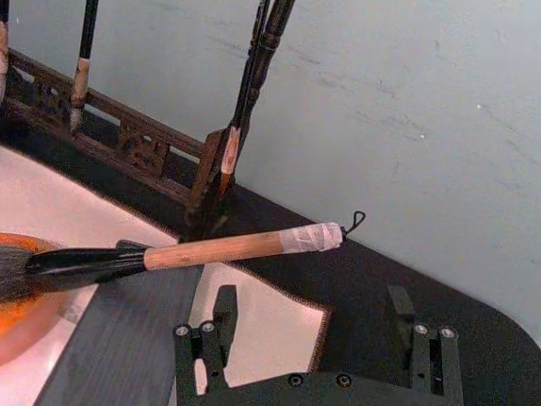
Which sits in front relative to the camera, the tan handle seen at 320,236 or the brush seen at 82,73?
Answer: Looks like the tan handle.
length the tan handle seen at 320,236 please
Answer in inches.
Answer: Roughly 4.5 inches.
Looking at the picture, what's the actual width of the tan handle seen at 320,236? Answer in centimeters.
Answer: 1.3 centimeters or so.
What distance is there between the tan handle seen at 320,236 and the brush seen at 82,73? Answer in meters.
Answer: Somewhere around 0.241 meters.
